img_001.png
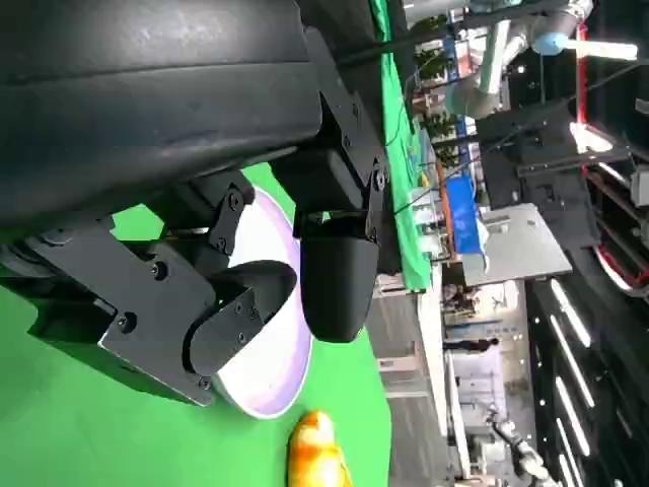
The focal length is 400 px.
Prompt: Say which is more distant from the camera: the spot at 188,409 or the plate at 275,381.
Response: the plate at 275,381

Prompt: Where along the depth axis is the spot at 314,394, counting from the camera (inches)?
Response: 18.0 inches

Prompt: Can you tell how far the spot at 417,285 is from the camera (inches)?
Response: 42.4 inches

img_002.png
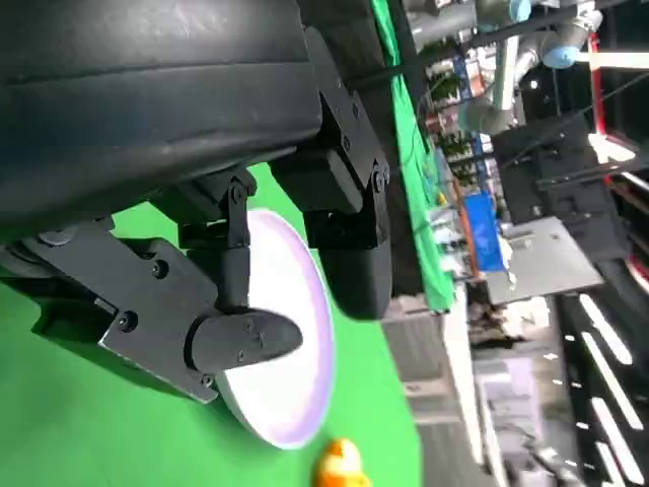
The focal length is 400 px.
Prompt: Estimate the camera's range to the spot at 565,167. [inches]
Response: 98.1 inches

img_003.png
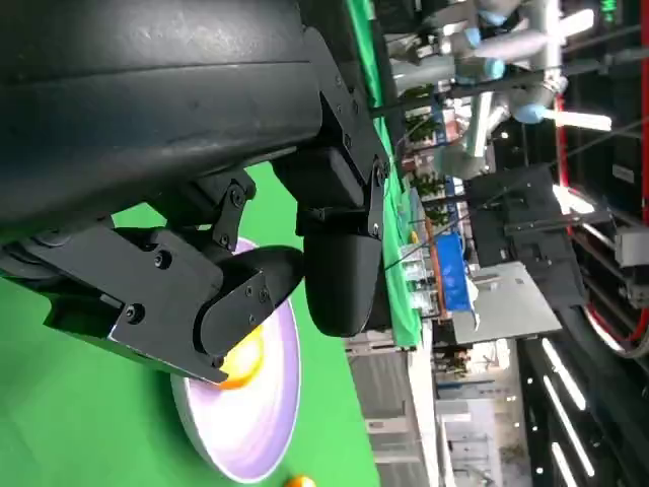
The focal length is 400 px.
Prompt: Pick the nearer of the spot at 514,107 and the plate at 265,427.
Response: the plate at 265,427

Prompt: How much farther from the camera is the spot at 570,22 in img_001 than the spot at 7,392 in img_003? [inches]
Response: 59.2 inches

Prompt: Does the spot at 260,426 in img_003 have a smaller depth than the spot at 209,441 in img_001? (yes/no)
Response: no

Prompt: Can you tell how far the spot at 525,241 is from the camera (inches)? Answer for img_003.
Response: 102.2 inches

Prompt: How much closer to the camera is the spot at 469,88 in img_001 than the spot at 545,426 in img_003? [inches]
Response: 85.9 inches

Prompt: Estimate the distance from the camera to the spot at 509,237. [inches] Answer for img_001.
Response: 67.2 inches

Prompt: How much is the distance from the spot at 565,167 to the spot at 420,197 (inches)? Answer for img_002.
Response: 77.7 inches

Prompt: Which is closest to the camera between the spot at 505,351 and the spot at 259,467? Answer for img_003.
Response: the spot at 259,467

